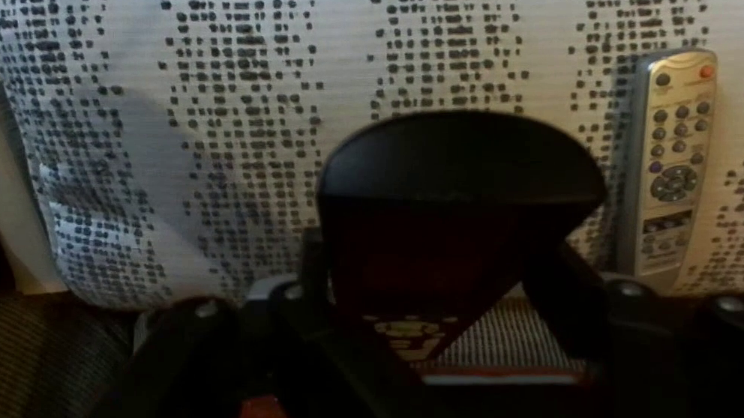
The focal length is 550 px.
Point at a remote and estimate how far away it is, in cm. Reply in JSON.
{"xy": [674, 82], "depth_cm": 31.3}
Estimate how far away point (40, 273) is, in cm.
43.7
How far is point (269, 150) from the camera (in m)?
0.326
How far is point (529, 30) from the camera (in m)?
0.312
